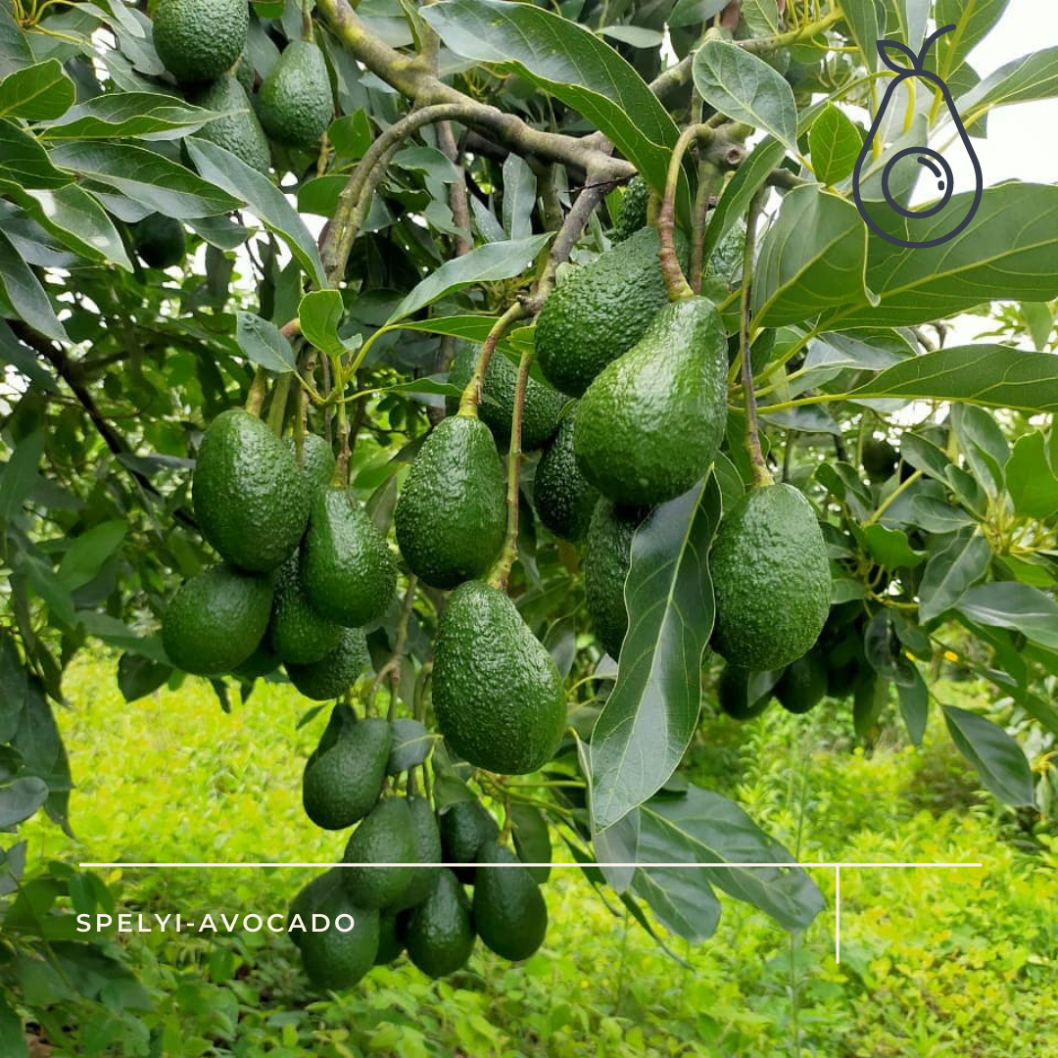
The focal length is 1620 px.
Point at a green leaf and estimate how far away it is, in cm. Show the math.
Location: (658, 656)
Edge pixels: (610, 824), (709, 478)
Size in pixels = sqrt((709 - 610)**2 + (824 - 478)**2) = 360 px
Actual size ~ 17.4 cm
Depth = focal length * actual size / size in pixels = 1620 * 17.4 / 360 = 78.3 cm
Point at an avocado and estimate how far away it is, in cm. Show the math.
Location: (658, 409)
Edge pixels: (613, 501), (711, 302)
Size in pixels = sqrt((711 - 613)**2 + (501 - 302)**2) = 222 px
Actual size ~ 10.3 cm
Depth = focal length * actual size / size in pixels = 1620 * 10.3 / 222 = 75.2 cm
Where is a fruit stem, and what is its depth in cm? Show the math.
Location: (745, 344)
Edge pixels: (753, 196), (753, 486)
Size in pixels = 486 - 196 = 290 px
Actual size ~ 14.3 cm
Depth = focal length * actual size / size in pixels = 1620 * 14.3 / 290 = 79.9 cm
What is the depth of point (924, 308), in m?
0.772
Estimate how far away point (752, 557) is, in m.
0.793
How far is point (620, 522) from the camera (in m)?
0.826
